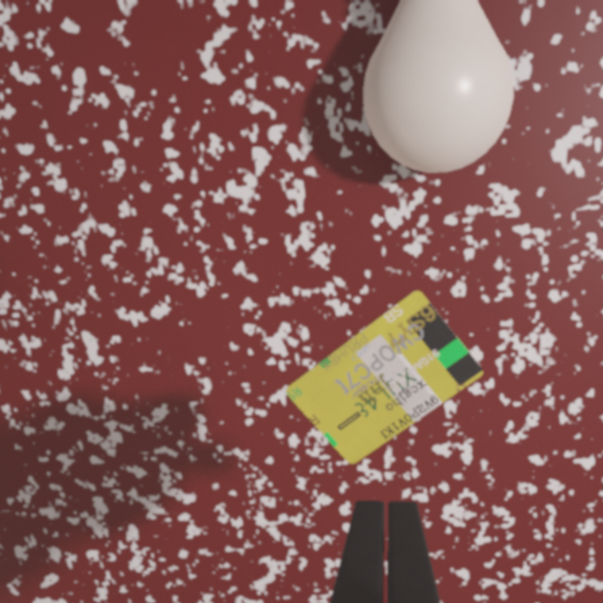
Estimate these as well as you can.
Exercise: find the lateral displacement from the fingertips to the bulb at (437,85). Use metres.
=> 0.016 metres right
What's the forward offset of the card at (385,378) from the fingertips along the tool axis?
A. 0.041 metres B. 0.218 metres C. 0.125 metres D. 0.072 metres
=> C
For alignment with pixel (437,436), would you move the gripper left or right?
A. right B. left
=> A
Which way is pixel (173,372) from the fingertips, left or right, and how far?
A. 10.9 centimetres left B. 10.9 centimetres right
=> A
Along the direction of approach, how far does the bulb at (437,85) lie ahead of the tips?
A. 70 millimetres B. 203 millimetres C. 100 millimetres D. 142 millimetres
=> C
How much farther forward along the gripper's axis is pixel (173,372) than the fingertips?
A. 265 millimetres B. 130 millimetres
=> B
